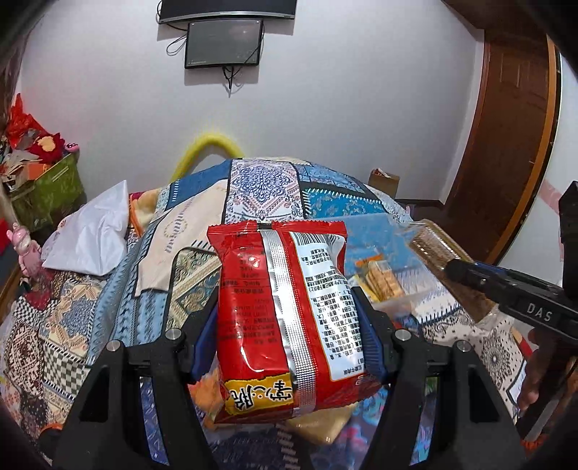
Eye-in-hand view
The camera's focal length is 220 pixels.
Who is nearer to the camera, the surface at column 431, row 315 or the surface at column 137, row 258?
Answer: surface at column 431, row 315
Who is nearer to the camera, the surface at column 222, row 176 or the surface at column 425, row 212?
Answer: surface at column 222, row 176
Who is nearer to the camera, the surface at column 246, row 116 or the surface at column 466, row 188?
Answer: surface at column 246, row 116
Work out how far the surface at column 374, row 56 is from the camera's viewpoint. (Unit: inches) Round it. Leave out the unit.
Answer: 39
Between the surface at column 374, row 56 and the surface at column 246, row 116, what's the distance in inches? Round it. Leave out the unit.
Answer: 36
